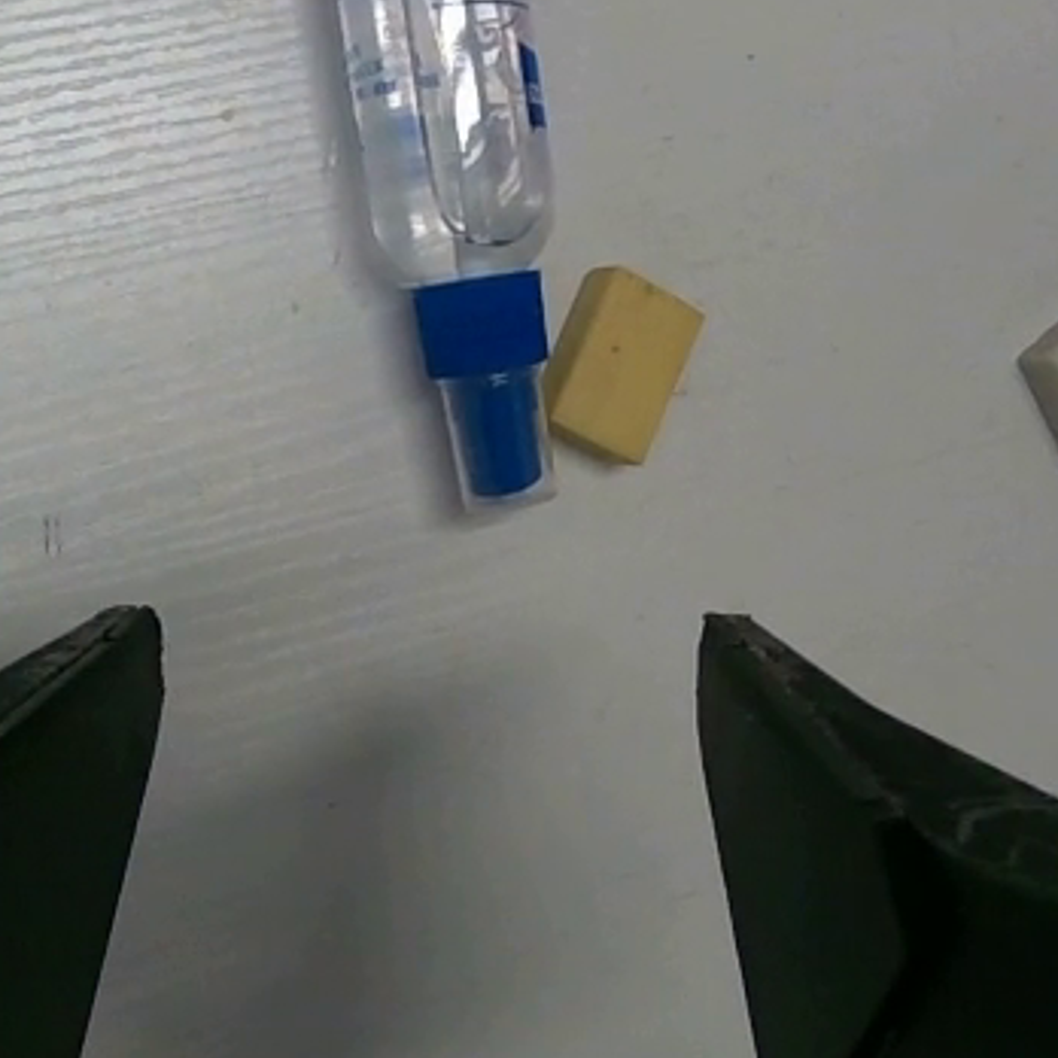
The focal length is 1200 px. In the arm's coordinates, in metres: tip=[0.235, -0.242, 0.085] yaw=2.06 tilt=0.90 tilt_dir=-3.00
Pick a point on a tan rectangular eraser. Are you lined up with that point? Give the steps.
Tan rectangular eraser: at (627, 338)
Going straight down, the gripper lands at: (279, 574)
Gap right in the image ≈ 0.062 m
Gap up in the image ≈ 0.043 m
Image right, in the arm's axes = (cos(yaw), sin(yaw)) = (cos(2.06), sin(2.06)) = (-0.470, 0.883)
Image up, in the arm's axes = (-sin(yaw), cos(yaw)) = (-0.883, -0.470)
Move = gap right × image right + gap up × image up = 0.062 × (-0.470, 0.883) + 0.043 × (-0.883, -0.470) = (-0.067, 0.035) m
New position = tip + move = (0.235, -0.242) + (-0.067, 0.035) = (0.168, -0.207) m
Distance to move = √((-0.067)² + 0.035²) = 0.076 m
Lined up (within 0.02 m)? 0.076 ≥ 0.02, so no
